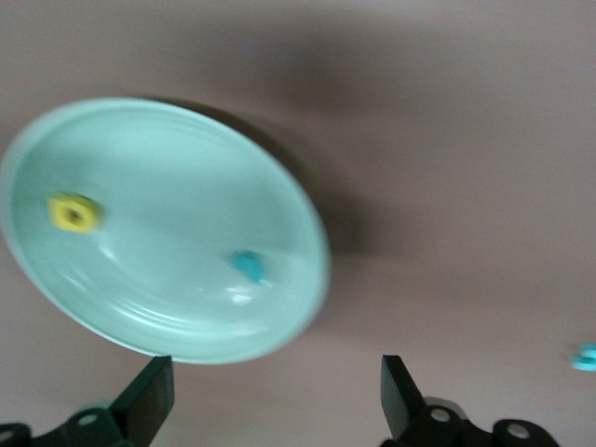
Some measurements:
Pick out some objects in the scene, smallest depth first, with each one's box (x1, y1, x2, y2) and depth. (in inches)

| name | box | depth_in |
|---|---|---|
| yellow plastic piece | [48, 194, 100, 233] | 9.1 |
| blue plastic piece | [233, 251, 264, 284] | 9.6 |
| light green plate | [0, 98, 330, 363] | 9.7 |

